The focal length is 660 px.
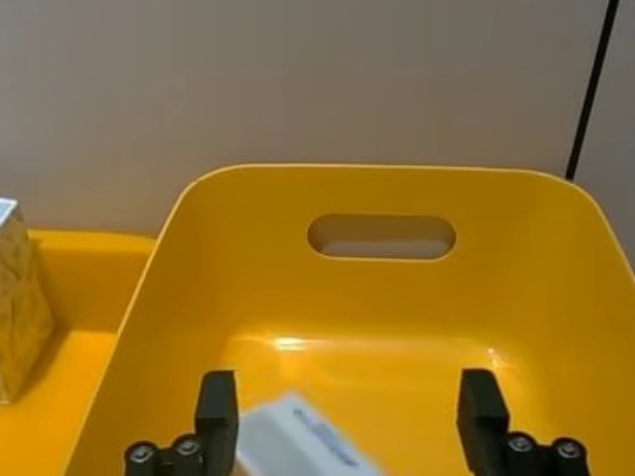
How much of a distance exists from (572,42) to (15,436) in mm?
342

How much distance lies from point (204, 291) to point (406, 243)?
0.374 ft

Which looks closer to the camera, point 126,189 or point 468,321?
point 126,189

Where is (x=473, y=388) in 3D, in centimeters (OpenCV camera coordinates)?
(3.9, 3.8, 16.5)

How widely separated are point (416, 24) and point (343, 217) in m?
0.11

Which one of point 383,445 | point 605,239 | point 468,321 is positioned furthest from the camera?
point 468,321

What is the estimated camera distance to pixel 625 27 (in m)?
0.28

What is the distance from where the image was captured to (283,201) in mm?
349

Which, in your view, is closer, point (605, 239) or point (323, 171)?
point (605, 239)

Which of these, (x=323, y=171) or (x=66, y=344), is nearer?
(x=323, y=171)

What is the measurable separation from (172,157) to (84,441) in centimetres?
17.3

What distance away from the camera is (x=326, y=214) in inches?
13.91

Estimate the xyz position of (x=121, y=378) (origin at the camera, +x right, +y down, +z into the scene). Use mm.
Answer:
(-75, 54, 248)

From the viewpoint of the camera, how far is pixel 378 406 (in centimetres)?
36.8

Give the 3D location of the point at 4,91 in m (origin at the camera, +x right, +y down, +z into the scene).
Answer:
(-0.160, -0.075, 0.334)

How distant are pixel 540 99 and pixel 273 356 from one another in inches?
8.11

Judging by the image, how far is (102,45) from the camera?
0.31 metres

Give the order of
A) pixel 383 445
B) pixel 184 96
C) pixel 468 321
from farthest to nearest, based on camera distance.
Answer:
pixel 468 321, pixel 383 445, pixel 184 96

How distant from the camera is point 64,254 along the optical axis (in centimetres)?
37.2

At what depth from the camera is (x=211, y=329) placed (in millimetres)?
371

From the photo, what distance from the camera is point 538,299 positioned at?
355mm

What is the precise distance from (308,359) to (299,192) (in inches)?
4.16

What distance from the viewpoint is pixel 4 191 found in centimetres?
37.4
